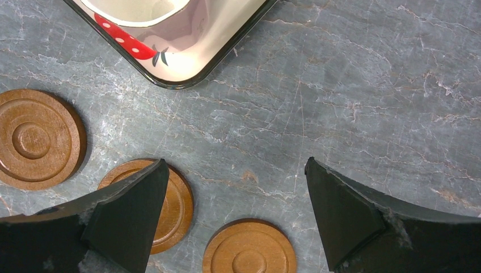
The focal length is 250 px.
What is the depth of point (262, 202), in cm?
28.5
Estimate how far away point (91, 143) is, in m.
0.274
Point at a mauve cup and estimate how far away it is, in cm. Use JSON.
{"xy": [169, 21], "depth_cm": 15.7}
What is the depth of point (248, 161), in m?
0.280
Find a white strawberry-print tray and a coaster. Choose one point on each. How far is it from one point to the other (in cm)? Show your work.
White strawberry-print tray: at (176, 68), depth ≈ 26.3 cm
Coaster: at (42, 132), depth ≈ 26.5 cm
Gap in the image plane ≈ 16.2 cm
Depth gap = 26.5 - 26.3 = 0.2 cm
Total distance = sqrt(gap in the image plane^2 + depth gap^2) = sqrt(16.2^2 + 0.2^2) = 16.2 cm
